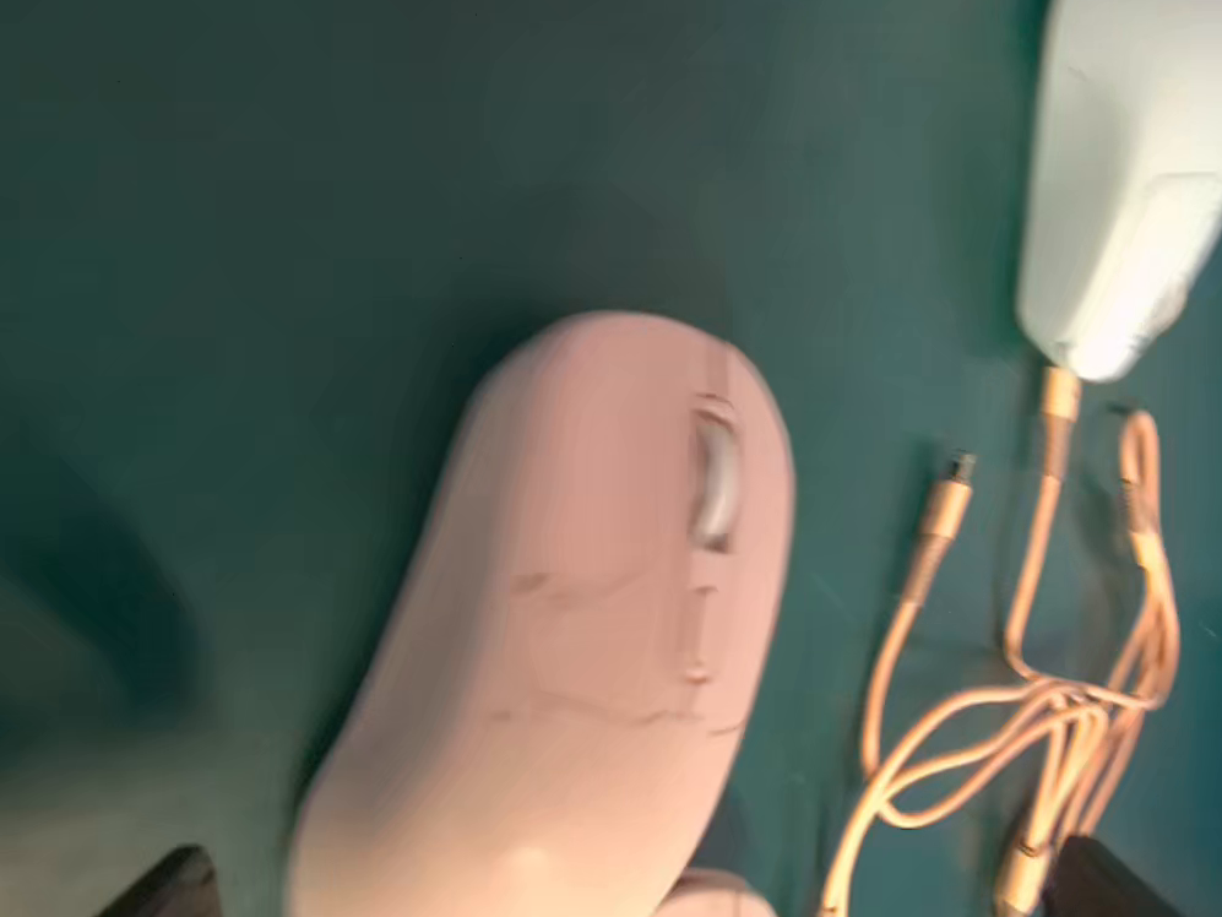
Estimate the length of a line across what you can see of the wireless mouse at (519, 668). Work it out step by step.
True size ≈ 5.2 cm
Edges: (393, 616), (732, 757)
Size in the image = √((732 - 393)² + (757 - 616)²) = 367 px
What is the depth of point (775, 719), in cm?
19.0
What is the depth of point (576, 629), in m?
0.105
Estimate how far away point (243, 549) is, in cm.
11.1
